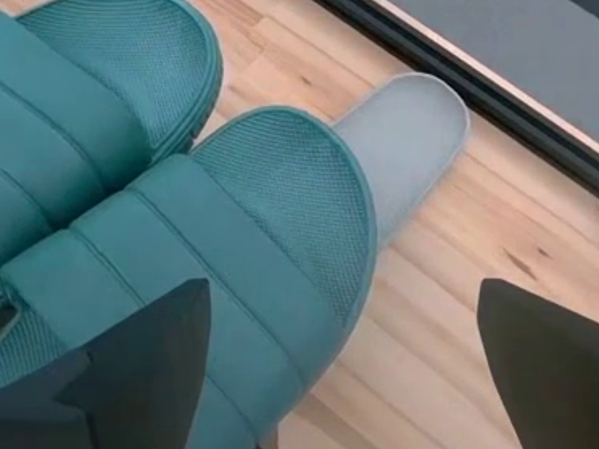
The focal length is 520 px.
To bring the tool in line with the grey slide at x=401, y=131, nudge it right.
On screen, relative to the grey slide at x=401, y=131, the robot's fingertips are lower.
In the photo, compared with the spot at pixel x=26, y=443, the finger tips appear higher.
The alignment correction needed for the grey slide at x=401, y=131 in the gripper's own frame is 0.06 metres to the right and 0.03 metres down.
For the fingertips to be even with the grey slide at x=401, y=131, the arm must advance 0.28 metres.
